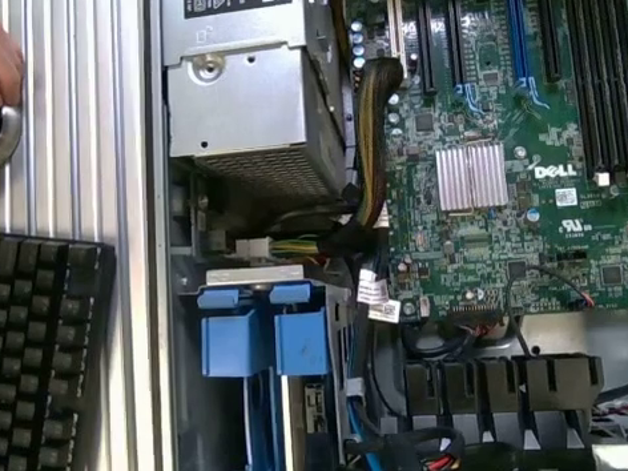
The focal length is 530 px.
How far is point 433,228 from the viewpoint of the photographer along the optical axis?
0.351m

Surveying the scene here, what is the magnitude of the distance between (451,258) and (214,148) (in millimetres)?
185

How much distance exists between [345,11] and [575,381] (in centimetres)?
28.2

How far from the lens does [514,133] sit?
349mm

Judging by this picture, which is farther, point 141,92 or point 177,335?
point 141,92

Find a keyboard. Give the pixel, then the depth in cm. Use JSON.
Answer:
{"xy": [12, 389], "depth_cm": 37.5}

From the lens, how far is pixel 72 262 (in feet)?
1.262

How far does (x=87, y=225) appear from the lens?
0.421 meters

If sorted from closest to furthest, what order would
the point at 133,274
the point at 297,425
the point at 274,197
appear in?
the point at 297,425 → the point at 274,197 → the point at 133,274

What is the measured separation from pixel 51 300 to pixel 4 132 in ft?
0.490

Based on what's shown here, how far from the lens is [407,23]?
368 millimetres

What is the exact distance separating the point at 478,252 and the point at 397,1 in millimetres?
179

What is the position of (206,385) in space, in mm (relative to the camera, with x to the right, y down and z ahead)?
(-52, 72, 251)

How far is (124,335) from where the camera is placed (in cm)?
40.6

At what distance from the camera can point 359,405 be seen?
0.266m

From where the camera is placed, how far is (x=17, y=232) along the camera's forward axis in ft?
1.407

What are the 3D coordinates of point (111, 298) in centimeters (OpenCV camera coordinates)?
(-15.8, 4.9, 40.7)
